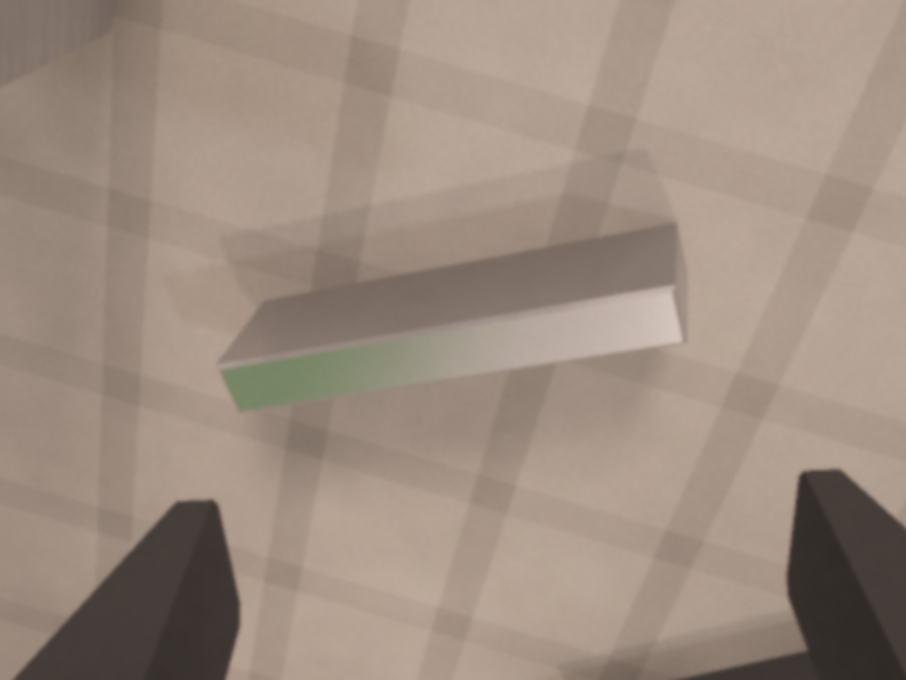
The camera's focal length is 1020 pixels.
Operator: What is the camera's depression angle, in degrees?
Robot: approx. 58 degrees
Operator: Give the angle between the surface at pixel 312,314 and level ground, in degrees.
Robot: approx. 90 degrees
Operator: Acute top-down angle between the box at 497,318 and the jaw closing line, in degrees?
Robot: approx. 13 degrees
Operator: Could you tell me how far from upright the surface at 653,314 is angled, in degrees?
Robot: approx. 90 degrees
